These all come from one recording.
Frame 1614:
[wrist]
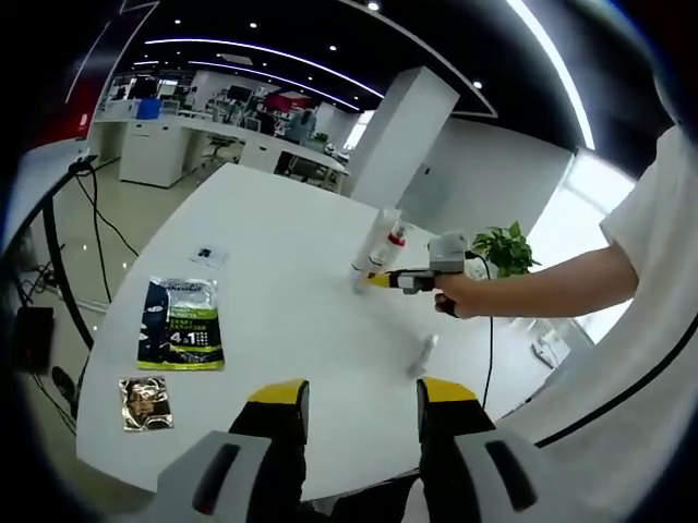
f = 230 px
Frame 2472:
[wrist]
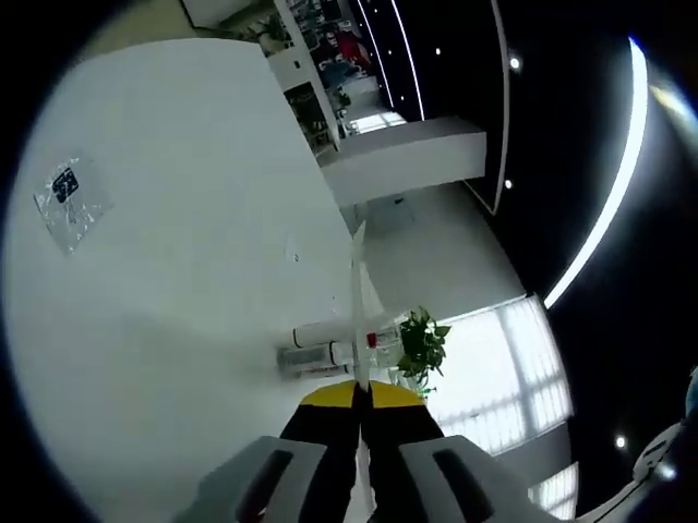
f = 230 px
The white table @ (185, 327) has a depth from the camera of 0.15 metres.
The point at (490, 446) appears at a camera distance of 1.62 metres.
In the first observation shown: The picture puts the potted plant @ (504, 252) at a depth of 0.97 metres.
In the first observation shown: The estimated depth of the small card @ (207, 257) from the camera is 0.34 metres.
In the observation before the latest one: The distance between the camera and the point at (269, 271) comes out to 0.40 metres.
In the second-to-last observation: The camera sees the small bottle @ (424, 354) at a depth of 0.39 metres.
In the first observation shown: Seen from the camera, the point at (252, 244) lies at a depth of 0.44 metres.
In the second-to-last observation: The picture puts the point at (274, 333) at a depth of 0.30 metres.
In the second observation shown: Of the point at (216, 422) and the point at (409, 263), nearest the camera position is the point at (216, 422).
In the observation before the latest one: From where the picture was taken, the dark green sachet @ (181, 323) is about 0.22 metres away.
